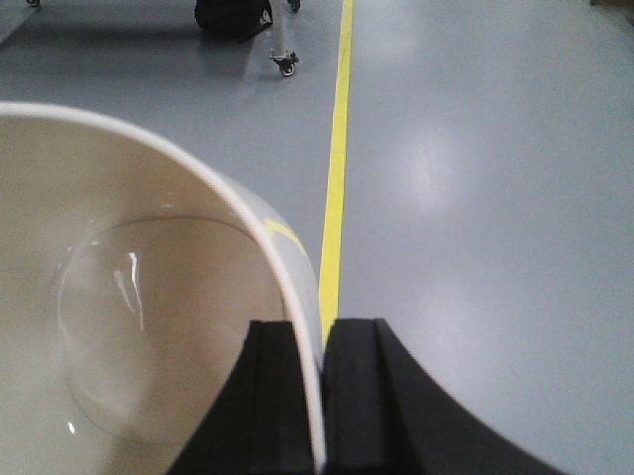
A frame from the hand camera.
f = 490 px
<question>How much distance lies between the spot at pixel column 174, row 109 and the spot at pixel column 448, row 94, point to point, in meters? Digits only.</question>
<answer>1.08</answer>
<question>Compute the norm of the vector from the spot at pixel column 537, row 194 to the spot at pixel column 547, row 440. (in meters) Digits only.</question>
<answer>0.78</answer>
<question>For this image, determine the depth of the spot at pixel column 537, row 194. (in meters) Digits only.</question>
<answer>1.56</answer>
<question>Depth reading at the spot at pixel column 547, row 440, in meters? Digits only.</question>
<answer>1.04</answer>
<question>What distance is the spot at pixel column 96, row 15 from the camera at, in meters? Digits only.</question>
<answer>2.51</answer>
